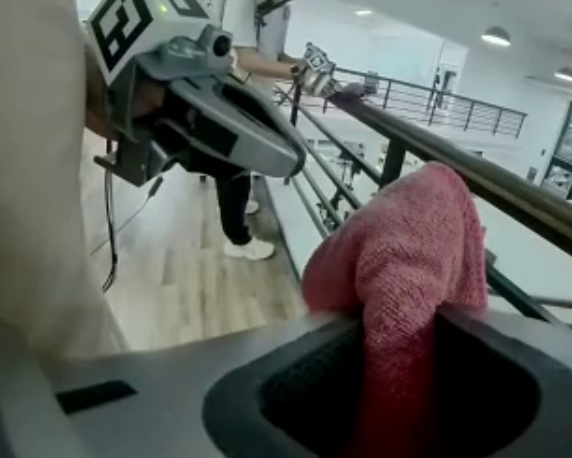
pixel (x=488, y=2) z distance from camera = 350.9 centimeters
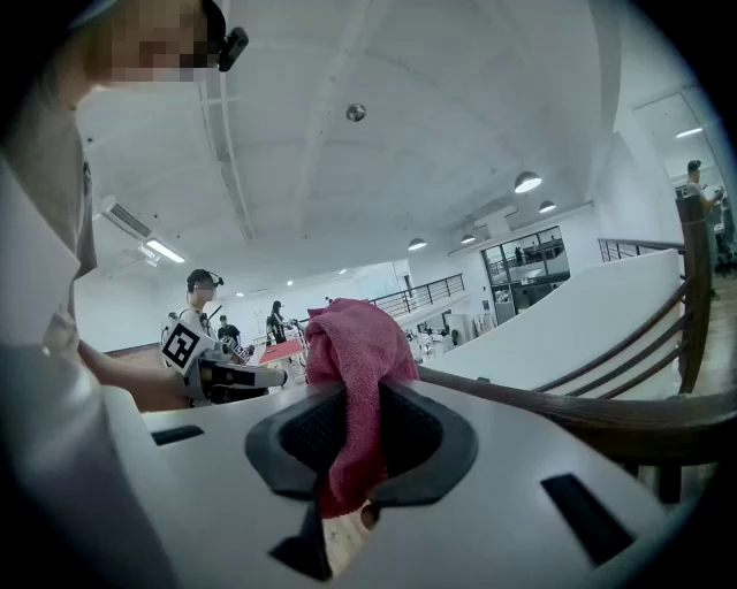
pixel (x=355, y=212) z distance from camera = 460.6 centimeters
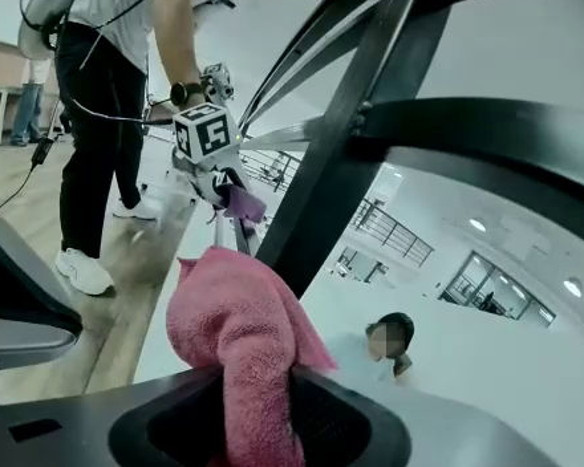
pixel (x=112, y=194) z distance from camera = 118.7 centimeters
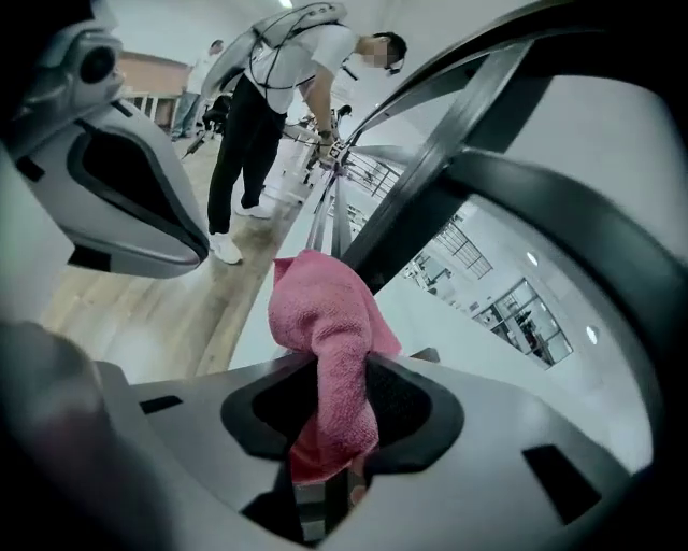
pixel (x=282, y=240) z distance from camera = 123.9 centimeters
